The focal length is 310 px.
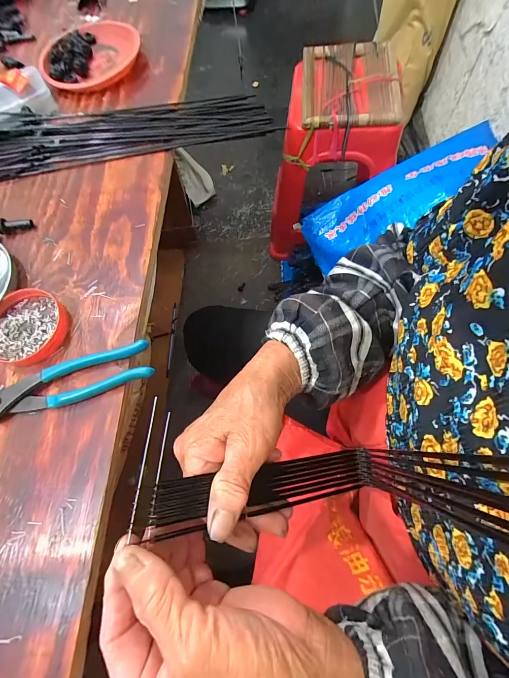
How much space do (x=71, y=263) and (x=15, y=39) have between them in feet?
1.614

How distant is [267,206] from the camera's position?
4.529ft

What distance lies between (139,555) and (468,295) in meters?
0.236

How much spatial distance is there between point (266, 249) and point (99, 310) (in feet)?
3.351

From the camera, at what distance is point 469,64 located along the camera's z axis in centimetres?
108.2

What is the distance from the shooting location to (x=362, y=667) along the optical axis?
0.161 m

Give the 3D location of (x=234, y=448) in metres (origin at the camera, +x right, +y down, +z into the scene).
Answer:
(-0.013, 0.071, 0.203)

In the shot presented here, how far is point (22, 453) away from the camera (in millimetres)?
288

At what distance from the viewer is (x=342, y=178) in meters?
1.401

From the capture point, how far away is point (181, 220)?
4.039 ft

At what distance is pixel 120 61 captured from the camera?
1.579 feet

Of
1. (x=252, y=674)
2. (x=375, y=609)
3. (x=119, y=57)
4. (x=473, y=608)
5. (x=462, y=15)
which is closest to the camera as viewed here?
(x=252, y=674)

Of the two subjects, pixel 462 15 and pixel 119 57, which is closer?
pixel 119 57

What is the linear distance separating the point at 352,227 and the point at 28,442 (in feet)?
2.590

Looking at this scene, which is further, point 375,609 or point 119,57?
point 119,57

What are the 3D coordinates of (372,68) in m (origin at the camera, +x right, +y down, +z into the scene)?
(0.333, -0.763, 0.895)

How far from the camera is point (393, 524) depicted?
0.276 meters

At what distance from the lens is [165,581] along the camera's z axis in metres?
0.158

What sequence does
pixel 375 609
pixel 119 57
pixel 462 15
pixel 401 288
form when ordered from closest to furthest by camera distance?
pixel 375 609, pixel 401 288, pixel 119 57, pixel 462 15

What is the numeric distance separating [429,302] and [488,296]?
5.3 cm

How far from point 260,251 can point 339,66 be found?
1.974ft

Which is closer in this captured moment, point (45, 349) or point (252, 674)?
point (252, 674)

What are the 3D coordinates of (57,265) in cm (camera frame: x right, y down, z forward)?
(-22.6, -8.4, 36.0)
